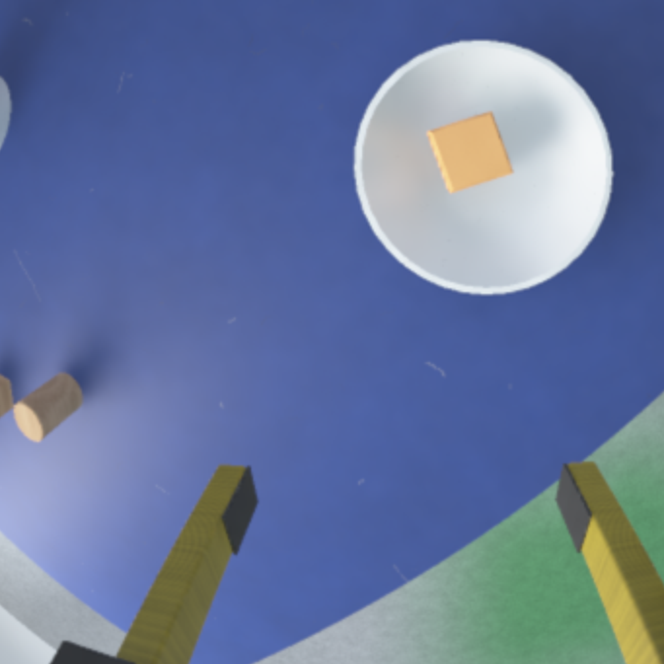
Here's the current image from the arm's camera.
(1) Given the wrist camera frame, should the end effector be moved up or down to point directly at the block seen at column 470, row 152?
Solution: up
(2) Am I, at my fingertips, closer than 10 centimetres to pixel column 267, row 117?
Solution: no
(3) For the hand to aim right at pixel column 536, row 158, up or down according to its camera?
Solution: up
